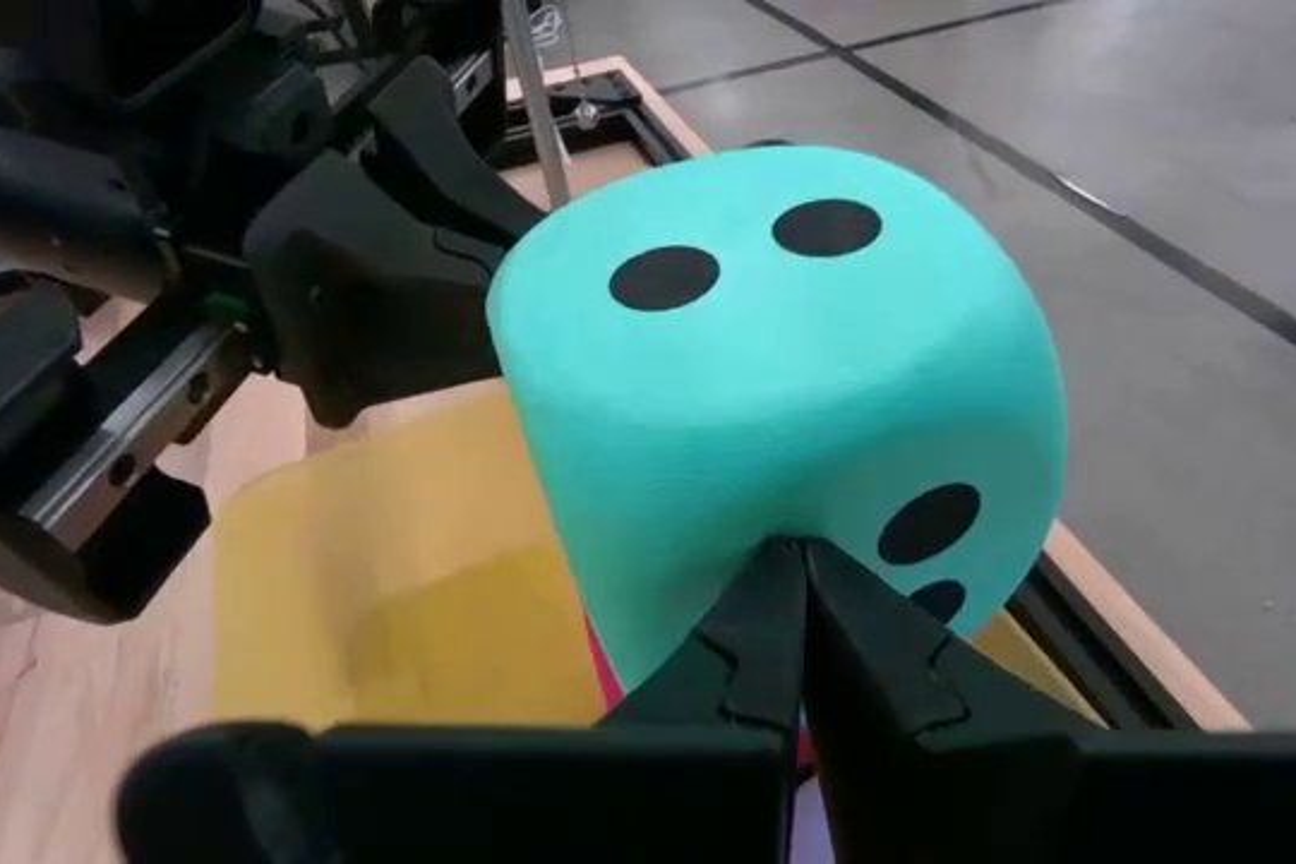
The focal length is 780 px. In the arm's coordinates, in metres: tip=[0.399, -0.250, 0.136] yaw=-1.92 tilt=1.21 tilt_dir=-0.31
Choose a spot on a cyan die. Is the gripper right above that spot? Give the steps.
Cyan die: pixel (774, 339)
Where the gripper would land: (802, 566)
Error right in the image: about -0.002 m
Error up in the image: about 0.021 m
Image right, in the arm's axes = (cos(yaw), sin(yaw)) = (cos(-1.92), sin(-1.92)) = (-0.342, -0.940)
Image up, in the arm's axes = (-sin(yaw), cos(yaw)) = (0.940, -0.342)
Move = error right * image right + error up * image up = -0.002 * (-0.342, -0.940) + 0.021 * (0.940, -0.342) = (0.020, -0.005) m
New position = tip + move = (0.399, -0.250) + (0.020, -0.005) = (0.419, -0.255) m
Length of the move = sqrt(0.020^2 + (-0.005)^2) = 0.021 m
Lined up (within 0.02 m)? 0.021 >= 0.02, so no
